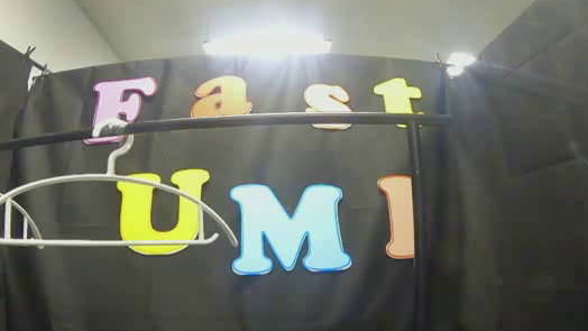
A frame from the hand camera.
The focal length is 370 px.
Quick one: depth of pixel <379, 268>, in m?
1.02 meters, roughly.
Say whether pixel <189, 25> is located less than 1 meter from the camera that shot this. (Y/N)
N
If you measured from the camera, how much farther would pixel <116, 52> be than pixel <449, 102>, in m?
Roughly 1.73 meters farther from the camera.
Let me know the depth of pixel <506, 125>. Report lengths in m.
I'd say 0.94 meters.
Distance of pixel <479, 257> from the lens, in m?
The camera is 0.95 meters from pixel <479, 257>.
